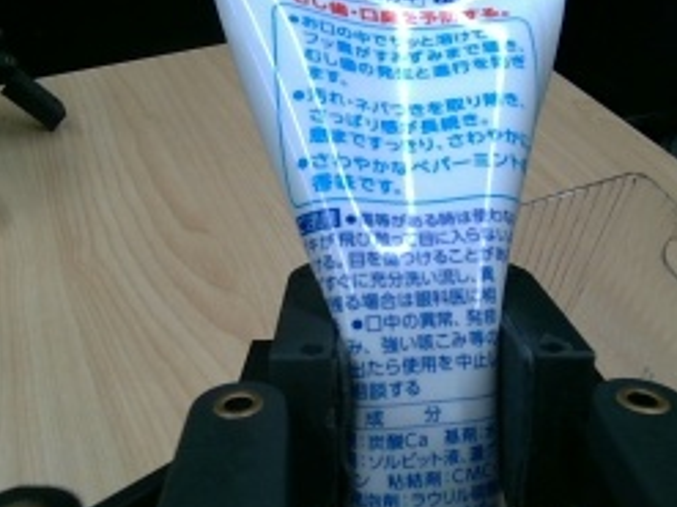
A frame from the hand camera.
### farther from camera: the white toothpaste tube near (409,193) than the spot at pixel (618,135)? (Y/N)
N

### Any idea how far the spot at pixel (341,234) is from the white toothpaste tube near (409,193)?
11 mm

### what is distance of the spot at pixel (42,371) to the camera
294 mm

